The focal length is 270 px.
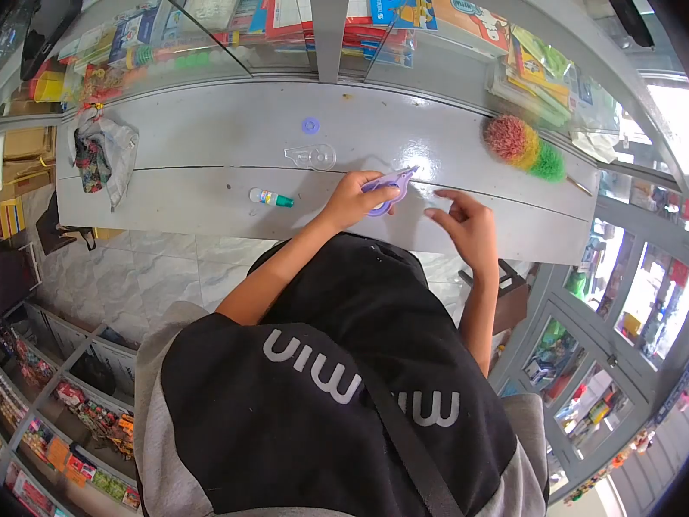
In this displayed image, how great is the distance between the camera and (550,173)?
0.421 meters

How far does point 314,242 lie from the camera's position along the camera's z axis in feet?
1.103

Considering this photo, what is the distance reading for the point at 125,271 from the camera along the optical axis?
135.1cm

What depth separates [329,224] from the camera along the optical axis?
0.333 meters

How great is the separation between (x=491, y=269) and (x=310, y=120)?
0.362 m

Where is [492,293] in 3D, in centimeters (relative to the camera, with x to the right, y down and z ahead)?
(18.9, 4.6, 29.9)

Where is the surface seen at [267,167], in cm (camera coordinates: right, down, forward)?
(-13.4, -15.9, 42.9)

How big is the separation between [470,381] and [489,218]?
19.4 cm

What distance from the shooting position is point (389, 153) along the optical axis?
43.4 cm

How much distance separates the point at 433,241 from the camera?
0.500 meters

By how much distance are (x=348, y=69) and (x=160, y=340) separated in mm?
479

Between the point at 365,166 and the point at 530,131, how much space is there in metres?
0.335

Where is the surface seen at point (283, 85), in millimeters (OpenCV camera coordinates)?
(-103, -298, 378)

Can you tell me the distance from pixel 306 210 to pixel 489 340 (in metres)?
0.368

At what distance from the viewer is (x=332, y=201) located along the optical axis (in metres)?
0.334

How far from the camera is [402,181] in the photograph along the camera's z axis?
0.333m

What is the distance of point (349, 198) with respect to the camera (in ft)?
1.070

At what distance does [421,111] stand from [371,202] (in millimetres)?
245
